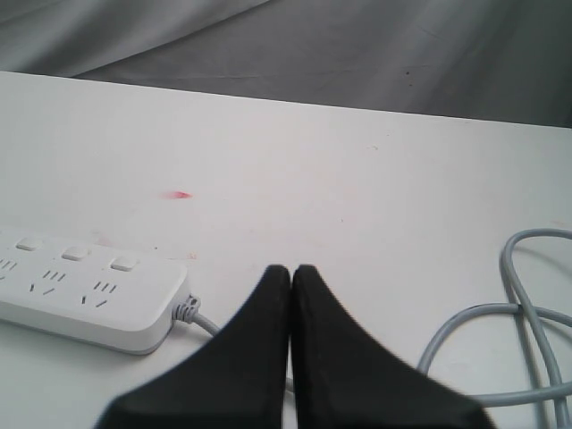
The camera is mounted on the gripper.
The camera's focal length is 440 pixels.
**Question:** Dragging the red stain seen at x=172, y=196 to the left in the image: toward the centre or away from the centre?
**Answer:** away from the centre

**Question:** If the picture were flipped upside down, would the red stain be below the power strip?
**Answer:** yes

